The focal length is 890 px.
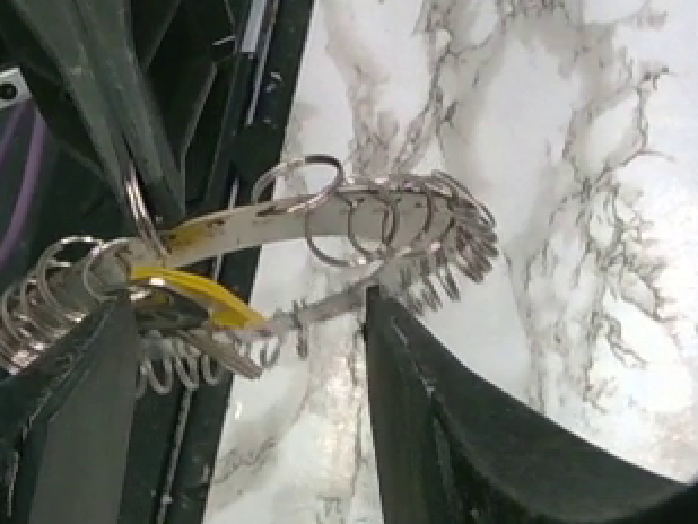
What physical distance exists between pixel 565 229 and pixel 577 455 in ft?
1.38

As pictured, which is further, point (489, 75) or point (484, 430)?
point (489, 75)

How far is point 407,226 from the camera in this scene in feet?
0.71

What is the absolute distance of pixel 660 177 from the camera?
0.49 m

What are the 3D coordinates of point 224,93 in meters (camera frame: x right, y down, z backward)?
(-0.081, -0.110, -0.570)

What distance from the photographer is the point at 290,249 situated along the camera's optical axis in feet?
1.73

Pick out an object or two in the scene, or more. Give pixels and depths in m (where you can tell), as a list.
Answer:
- keyring (315,231)
- yellow-tagged key (204,292): 0.195 m

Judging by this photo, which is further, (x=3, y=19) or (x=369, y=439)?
(x=369, y=439)

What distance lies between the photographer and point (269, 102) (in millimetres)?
567

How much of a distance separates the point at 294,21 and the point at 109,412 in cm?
49.5

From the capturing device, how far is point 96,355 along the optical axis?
0.383 feet

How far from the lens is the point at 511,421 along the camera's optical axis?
0.312ft

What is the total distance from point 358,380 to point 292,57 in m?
0.22

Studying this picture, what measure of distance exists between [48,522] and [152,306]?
0.11 meters

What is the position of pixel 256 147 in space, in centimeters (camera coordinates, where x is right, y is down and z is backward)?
(-5.9, -7.3, -56.0)

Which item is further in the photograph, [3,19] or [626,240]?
[626,240]

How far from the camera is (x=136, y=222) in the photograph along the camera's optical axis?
0.19 metres

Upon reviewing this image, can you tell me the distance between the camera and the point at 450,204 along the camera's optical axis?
21.8 centimetres
